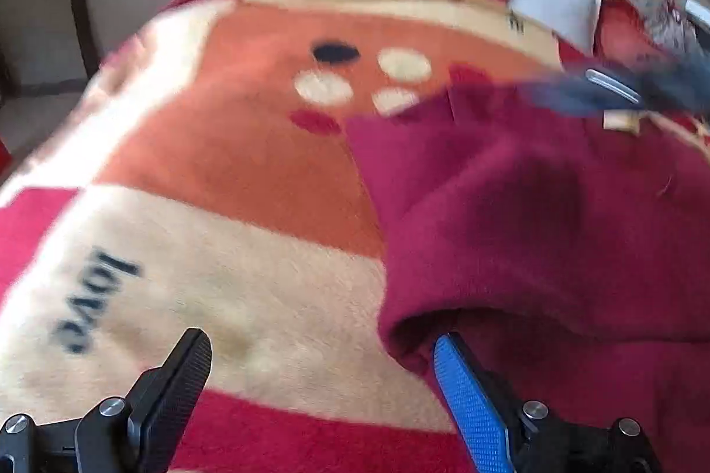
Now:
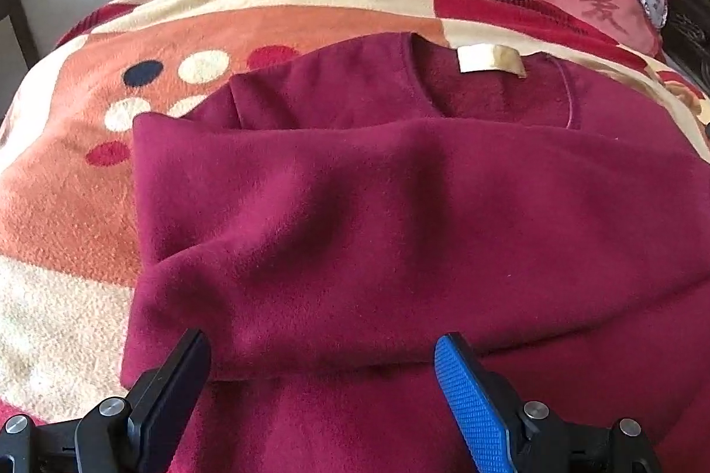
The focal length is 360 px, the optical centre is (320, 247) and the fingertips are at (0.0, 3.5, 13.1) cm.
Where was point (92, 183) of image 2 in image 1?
[307, 147]
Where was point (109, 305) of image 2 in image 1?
[364, 277]
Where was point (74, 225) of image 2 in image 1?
[298, 185]
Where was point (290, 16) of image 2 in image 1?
[467, 39]
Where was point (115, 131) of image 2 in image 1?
[312, 102]
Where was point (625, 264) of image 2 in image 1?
[691, 288]
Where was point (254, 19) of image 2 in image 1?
[436, 33]
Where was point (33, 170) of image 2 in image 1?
[212, 118]
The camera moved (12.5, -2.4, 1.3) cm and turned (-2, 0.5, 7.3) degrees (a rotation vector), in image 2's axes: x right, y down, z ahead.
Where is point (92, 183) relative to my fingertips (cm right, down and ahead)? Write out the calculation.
Match in image 1: (307, 147)
Lens distortion: too large to triangulate
Depth ≈ 18.9 cm
Right of the camera ≈ -14.2 cm
Down from the camera ≈ -3.9 cm
Offset = (right, down, depth) − fingertips = (-14.2, -3.9, 18.9) − (0.0, 3.5, 13.1) = (-14.2, -7.4, 5.8) cm
Between the fingers? no
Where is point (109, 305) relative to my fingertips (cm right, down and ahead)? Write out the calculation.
Match in image 1: (364, 277)
Lens distortion: too large to triangulate
Depth ≈ 15.6 cm
Right of the camera ≈ -10.5 cm
Down from the camera ≈ 2.9 cm
Offset = (right, down, depth) − fingertips = (-10.5, 2.9, 15.6) − (0.0, 3.5, 13.1) = (-10.5, -0.6, 2.5) cm
Between the fingers? no
